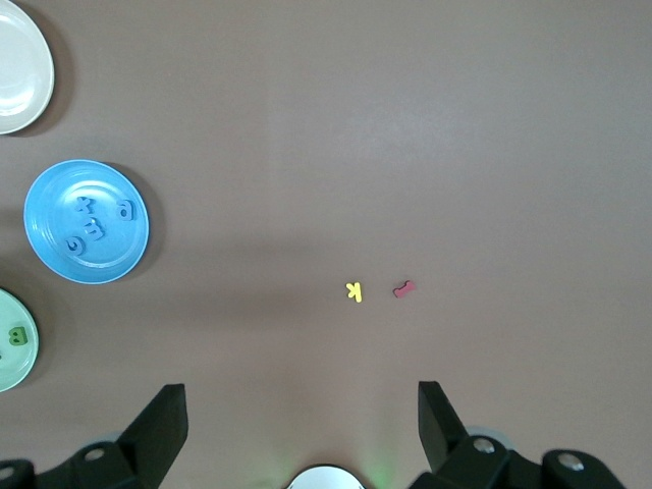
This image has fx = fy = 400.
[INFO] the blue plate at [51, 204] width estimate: 19.8 cm
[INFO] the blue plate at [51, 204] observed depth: 62.7 cm
